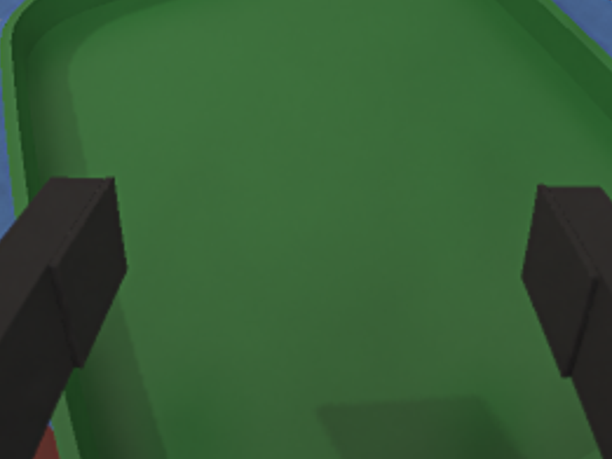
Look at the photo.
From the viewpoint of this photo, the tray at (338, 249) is 15.9 cm away.
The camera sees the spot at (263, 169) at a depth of 17.4 cm.
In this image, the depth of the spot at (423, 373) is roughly 14.0 cm.
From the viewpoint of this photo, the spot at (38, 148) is 18.5 cm away.
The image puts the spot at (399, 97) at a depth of 18.6 cm.
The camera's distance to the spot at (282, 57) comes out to 19.9 cm.
